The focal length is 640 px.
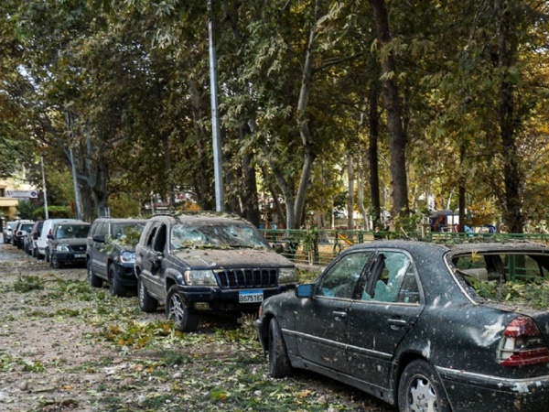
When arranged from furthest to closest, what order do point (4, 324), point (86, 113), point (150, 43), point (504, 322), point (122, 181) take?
1. point (122, 181)
2. point (86, 113)
3. point (150, 43)
4. point (4, 324)
5. point (504, 322)

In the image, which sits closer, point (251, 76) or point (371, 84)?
point (251, 76)

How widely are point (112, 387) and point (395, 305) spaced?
333 cm

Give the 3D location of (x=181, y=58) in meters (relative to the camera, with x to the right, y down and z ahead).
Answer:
(-3.12, -4.98, 21.72)

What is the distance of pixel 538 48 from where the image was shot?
20835 millimetres

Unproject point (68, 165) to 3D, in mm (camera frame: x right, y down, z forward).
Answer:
(-13423, -2653, 42385)

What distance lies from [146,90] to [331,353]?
21.6 m

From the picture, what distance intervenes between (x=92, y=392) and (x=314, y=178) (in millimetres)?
29480

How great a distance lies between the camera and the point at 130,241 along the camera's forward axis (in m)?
14.7

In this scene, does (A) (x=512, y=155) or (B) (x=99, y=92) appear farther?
(B) (x=99, y=92)

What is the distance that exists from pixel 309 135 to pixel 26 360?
1224cm

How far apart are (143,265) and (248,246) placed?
7.44 ft

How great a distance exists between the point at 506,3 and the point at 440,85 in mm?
2881

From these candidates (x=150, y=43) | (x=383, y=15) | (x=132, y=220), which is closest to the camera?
(x=383, y=15)

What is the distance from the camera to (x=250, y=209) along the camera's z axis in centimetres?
2281

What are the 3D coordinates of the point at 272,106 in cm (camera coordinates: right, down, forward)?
(-6, -272, 1754)

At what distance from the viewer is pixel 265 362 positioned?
768 cm

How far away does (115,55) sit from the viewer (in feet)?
76.8

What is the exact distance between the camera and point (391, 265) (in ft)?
17.5

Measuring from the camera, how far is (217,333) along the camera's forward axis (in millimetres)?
9507

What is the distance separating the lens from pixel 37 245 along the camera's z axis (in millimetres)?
30150

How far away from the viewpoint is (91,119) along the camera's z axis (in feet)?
81.5

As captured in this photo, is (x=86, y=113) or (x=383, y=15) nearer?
(x=383, y=15)
